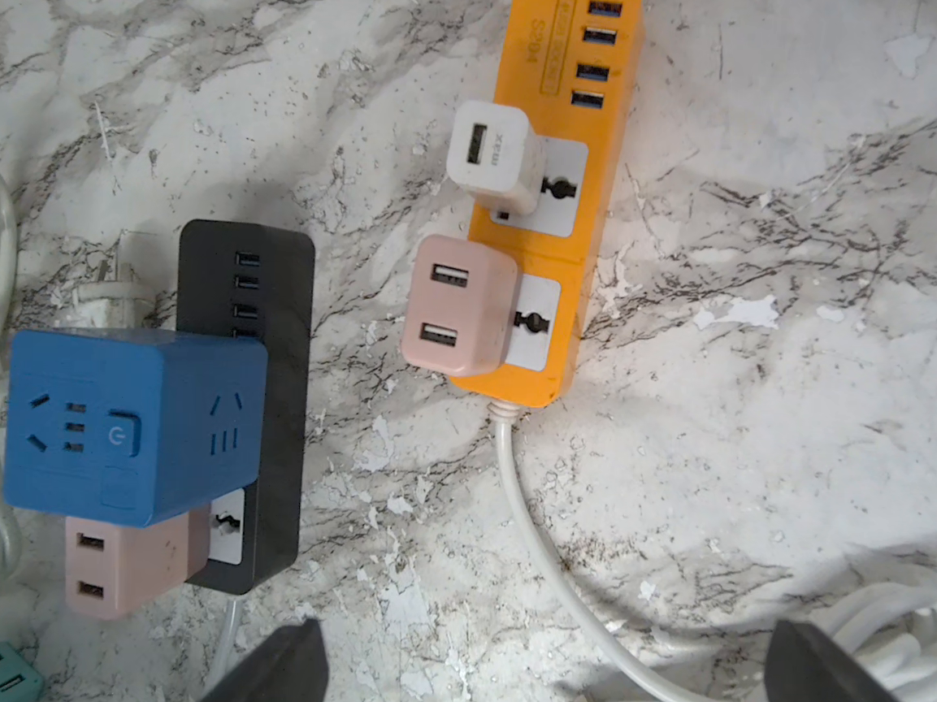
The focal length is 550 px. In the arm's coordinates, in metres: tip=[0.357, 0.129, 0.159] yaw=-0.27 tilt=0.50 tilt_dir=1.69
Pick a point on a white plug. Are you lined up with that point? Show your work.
White plug: pixel (496, 162)
Spot straight below the gripper: (600, 472)
Error right in the image ≈ -0.030 m
Error up in the image ≈ 0.108 m
Image right, in the arm's axes = (cos(yaw), sin(yaw)) = (cos(-0.27), sin(-0.27)) = (0.964, -0.267)
Image up, in the arm's axes = (-sin(yaw), cos(yaw)) = (0.267, 0.964)
Move = error right × image right + error up × image up = -0.030 × (0.964, -0.267) + 0.108 × (0.267, 0.964) = (0.000, 0.112) m
Target = tip + move = (0.357, 0.129) + (0.000, 0.112) = (0.357, 0.241) m
Distance to move = √(0.000² + 0.112²) = 0.112 m
Lined up (within 0.02 m)? 0.112 ≥ 0.02, so no
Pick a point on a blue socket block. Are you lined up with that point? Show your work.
Blue socket block: pixel (132, 413)
Spot straight below the gripper: (600, 472)
Error right in the image ≈ -0.152 m
Error up in the image ≈ 0.029 m
Image right, in the arm's axes = (cos(yaw), sin(yaw)) = (cos(-0.27), sin(-0.27)) = (0.964, -0.267)
Image up, in the arm's axes = (-sin(yaw), cos(yaw)) = (0.267, 0.964)
Move = error right × image right + error up × image up = -0.152 × (0.964, -0.267) + 0.029 × (0.267, 0.964) = (-0.139, 0.069) m
Target = tip + move = (0.357, 0.129) + (-0.139, 0.069) = (0.218, 0.198) m
Distance to move = √((-0.139)² + 0.069²) = 0.155 m
Lined up (within 0.02 m)? 0.155 ≥ 0.02, so no
